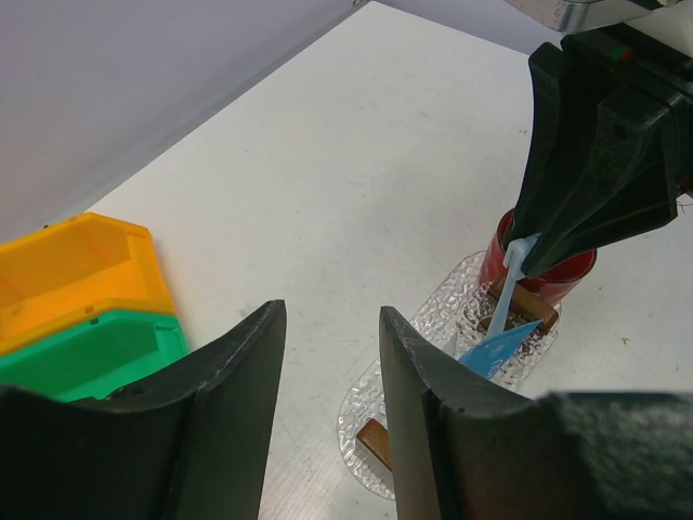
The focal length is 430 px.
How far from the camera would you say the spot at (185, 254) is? It's roughly 19.3 inches from the lens.
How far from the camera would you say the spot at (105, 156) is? It's roughly 22.0 inches from the lens.
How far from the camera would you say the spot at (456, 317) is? It's roughly 17.4 inches from the lens.
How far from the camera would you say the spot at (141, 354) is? It's roughly 16.3 inches from the lens.
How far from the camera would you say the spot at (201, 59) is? It's roughly 23.9 inches from the lens.
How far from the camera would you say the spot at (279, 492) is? It's roughly 14.1 inches from the lens.
